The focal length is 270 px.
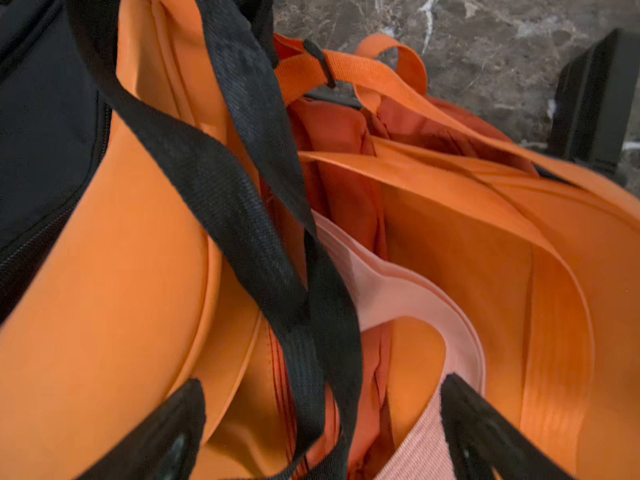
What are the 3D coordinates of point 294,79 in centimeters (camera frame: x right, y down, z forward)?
(-1.6, -9.3, 16.6)

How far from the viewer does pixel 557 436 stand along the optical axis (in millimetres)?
132

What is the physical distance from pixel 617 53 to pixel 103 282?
0.367 metres

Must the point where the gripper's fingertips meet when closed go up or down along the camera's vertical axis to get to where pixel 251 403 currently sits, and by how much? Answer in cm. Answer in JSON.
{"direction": "down", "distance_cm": 4.0}

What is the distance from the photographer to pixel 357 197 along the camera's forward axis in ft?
0.496

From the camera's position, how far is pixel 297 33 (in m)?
0.267

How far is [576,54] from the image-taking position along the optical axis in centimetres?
24.4

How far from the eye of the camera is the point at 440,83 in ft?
0.824

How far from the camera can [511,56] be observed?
0.815 ft

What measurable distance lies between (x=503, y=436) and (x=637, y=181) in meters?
0.297

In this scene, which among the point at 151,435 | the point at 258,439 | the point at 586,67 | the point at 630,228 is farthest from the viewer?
the point at 586,67

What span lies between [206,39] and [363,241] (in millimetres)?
111

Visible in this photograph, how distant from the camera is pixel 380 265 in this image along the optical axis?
127 mm

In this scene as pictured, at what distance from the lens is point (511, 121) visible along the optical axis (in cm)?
24.3

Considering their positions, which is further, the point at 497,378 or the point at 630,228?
the point at 497,378

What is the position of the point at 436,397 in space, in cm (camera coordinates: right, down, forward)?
(6.7, 8.5, 15.5)

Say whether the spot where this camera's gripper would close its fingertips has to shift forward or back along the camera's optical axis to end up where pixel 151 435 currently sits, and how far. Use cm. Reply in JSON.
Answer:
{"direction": "back", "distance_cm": 2.7}

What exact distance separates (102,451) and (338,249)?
0.435 feet

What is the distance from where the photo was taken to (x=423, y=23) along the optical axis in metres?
0.258

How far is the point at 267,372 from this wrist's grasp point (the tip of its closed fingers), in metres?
0.078

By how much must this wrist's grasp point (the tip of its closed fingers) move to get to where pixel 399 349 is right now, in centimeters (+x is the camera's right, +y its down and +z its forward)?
(4.6, 1.1, 6.4)

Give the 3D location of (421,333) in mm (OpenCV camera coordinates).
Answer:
(60, 51, 158)

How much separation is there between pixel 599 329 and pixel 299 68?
0.656 ft

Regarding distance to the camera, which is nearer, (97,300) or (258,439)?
(97,300)

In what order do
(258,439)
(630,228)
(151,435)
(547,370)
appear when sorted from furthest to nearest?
(258,439) → (547,370) → (630,228) → (151,435)

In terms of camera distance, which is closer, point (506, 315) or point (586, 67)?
point (506, 315)
